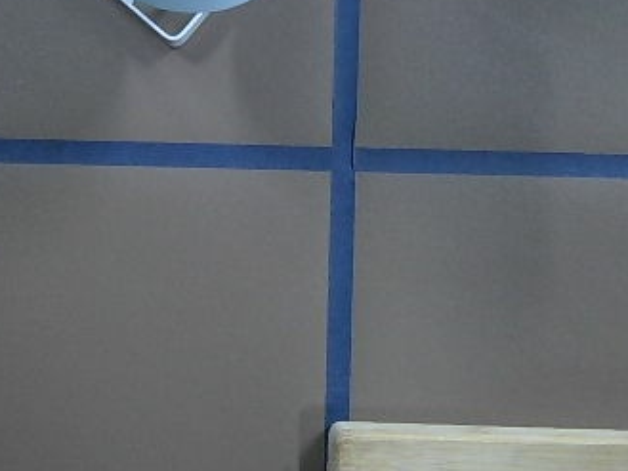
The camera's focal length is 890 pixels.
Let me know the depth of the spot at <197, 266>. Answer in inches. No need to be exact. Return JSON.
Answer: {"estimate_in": 14}
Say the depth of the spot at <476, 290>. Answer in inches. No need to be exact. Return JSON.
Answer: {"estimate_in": 15}
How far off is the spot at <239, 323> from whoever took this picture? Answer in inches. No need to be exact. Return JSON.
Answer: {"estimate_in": 14}
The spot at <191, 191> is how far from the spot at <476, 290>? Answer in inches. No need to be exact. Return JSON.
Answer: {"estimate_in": 5}
